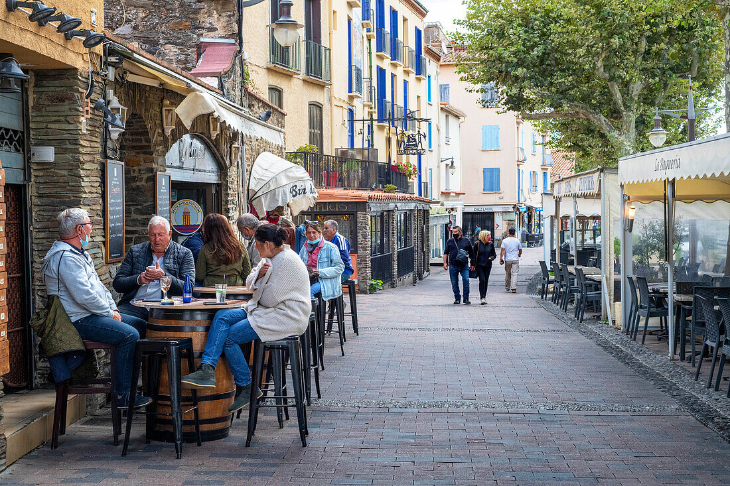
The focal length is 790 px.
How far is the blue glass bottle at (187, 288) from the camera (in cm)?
649.2
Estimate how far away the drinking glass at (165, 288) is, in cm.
646.5
